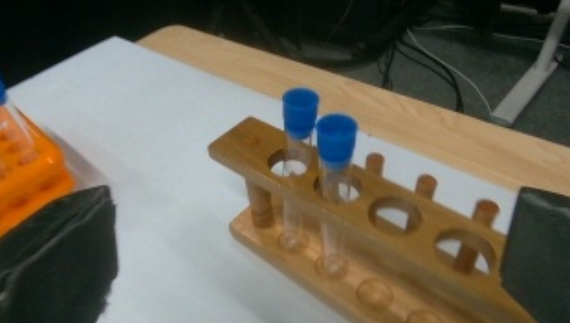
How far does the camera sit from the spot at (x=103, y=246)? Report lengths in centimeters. The camera is 7.7 cm from the spot at (x=103, y=246).
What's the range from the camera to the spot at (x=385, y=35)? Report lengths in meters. 1.667 m.
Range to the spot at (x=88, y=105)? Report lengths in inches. 16.7 in.
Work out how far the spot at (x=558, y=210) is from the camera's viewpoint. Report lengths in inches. I'd estimate 2.9 in.
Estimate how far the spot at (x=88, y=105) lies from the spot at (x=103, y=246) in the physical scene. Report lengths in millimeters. Looks like 397 mm.
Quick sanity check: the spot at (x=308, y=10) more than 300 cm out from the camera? no
